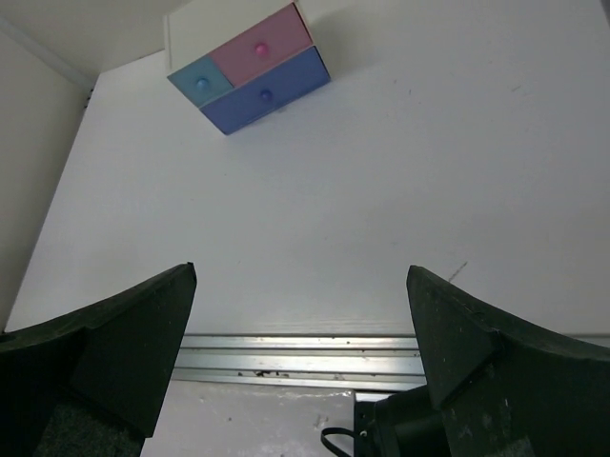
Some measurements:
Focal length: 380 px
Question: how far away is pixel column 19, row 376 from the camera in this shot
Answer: 62 millimetres

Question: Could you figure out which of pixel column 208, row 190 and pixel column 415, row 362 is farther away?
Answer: Pixel column 208, row 190

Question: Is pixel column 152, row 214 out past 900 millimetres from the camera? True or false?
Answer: False

